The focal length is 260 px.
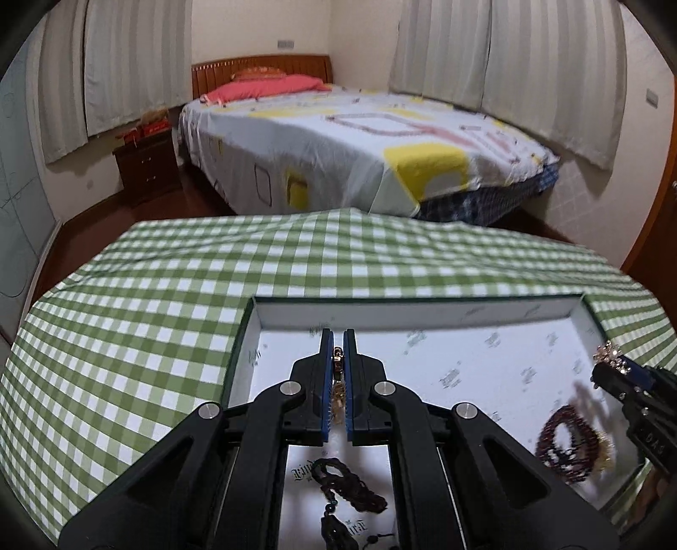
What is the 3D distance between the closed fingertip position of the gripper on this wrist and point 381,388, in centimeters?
6.0

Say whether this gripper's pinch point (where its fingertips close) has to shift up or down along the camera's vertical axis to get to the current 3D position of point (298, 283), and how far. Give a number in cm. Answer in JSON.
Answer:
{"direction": "up", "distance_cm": 2.6}

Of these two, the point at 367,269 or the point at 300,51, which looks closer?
the point at 367,269

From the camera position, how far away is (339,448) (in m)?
0.134

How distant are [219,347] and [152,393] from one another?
0.233ft

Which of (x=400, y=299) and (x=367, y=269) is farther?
(x=367, y=269)

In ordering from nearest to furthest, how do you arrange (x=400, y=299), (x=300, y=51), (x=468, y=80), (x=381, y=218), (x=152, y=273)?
(x=400, y=299) < (x=152, y=273) < (x=381, y=218) < (x=468, y=80) < (x=300, y=51)

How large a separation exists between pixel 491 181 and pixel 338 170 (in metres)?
0.414

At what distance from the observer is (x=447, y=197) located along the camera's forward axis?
1.458 ft

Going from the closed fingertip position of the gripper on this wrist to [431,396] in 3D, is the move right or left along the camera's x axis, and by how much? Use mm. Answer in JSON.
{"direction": "right", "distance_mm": 65}

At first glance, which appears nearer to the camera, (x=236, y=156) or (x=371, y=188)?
(x=371, y=188)

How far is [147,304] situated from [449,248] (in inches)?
14.26

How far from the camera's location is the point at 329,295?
226 millimetres

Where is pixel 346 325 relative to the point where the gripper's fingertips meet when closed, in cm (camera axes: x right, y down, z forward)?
(0.6, 0.5, 6.8)

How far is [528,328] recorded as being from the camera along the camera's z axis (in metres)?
0.199

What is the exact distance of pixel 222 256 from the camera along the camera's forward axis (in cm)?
26.0

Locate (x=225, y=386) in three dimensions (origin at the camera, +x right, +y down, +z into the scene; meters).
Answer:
(-0.066, 0.065, 0.130)

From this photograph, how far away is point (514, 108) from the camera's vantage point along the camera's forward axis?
3.360 ft

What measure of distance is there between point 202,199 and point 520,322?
5.695 ft

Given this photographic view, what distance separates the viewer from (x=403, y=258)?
281 millimetres

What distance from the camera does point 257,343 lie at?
0.188m

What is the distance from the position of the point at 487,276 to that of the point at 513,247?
16.3cm

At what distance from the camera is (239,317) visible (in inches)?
8.23

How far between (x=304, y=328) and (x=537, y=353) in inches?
8.34

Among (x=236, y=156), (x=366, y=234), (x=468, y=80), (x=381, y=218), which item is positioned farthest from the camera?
(x=468, y=80)

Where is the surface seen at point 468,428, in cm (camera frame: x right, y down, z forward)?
(3.3, 4.0, 5.2)

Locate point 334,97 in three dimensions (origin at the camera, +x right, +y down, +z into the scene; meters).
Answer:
(-0.021, -0.940, 1.166)
